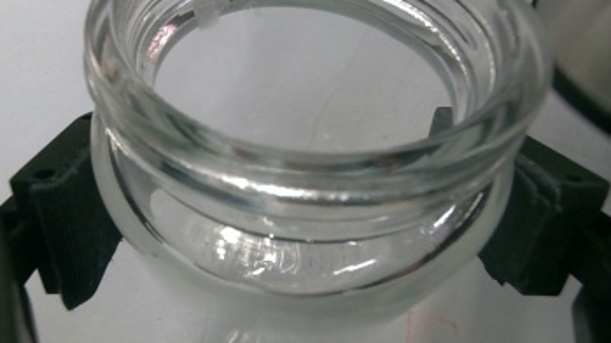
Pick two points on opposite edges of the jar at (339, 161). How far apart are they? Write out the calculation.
Real size ≈ 8.8 cm
Opposite edges: (93, 161), (512, 161)
Size in the image = 512 − 93 = 419 px
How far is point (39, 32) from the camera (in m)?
0.288
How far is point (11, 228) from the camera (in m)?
0.073
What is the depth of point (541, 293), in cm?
7.9
